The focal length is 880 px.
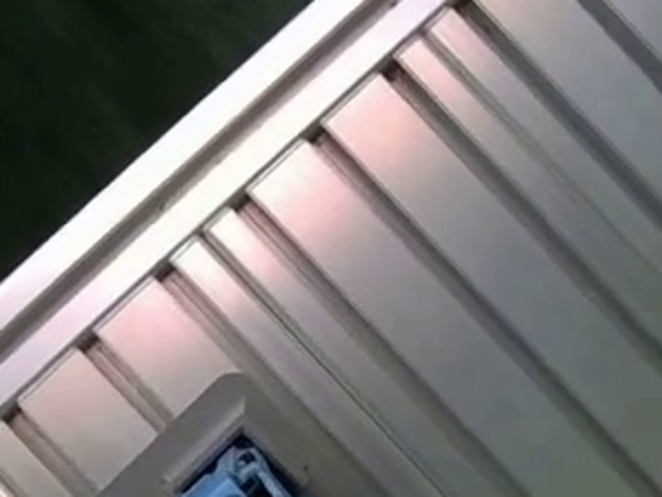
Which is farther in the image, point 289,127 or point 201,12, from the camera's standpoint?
point 201,12

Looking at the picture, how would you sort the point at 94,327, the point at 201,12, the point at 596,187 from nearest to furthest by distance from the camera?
the point at 94,327 → the point at 596,187 → the point at 201,12

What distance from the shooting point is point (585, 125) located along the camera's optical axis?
1.185 ft

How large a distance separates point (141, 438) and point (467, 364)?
0.424ft

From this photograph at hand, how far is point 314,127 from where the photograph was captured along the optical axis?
0.354 meters

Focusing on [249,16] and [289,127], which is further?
[249,16]

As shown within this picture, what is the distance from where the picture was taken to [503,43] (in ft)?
1.196

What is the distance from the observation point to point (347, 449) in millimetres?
335

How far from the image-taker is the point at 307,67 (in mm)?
356

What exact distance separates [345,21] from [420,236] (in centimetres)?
9.0

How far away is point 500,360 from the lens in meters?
0.345

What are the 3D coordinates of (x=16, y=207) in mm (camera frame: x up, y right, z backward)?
(53, -415, -1154)

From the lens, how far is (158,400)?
33.1 centimetres

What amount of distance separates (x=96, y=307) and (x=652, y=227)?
0.726ft

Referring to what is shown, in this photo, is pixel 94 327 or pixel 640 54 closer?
pixel 94 327

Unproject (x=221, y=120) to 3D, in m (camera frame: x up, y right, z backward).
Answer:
(0.049, -0.043, -0.347)

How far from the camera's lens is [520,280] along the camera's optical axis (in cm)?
35.0

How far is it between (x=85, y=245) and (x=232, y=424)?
0.293 feet

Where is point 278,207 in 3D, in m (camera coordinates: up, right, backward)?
(0.015, -0.021, -0.346)

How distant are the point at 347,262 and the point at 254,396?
6.3 cm

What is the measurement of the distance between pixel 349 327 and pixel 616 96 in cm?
14.2

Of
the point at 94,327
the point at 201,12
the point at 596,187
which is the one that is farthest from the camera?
the point at 201,12

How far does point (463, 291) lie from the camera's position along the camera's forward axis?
348 mm
